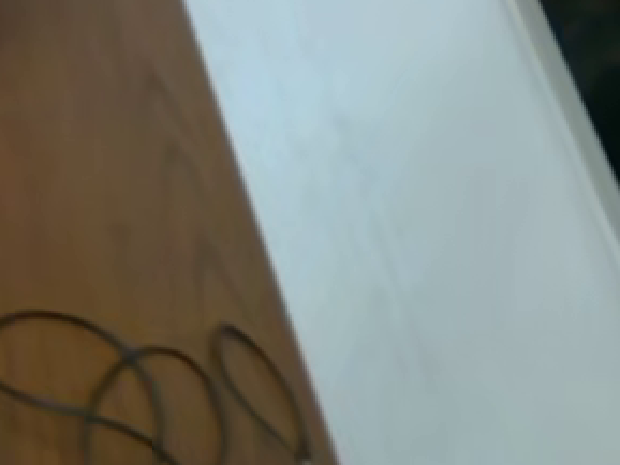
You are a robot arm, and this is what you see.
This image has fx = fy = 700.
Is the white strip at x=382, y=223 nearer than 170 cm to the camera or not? Yes.
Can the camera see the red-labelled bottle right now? No.
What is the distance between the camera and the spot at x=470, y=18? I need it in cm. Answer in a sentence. It's 69.0 cm away.
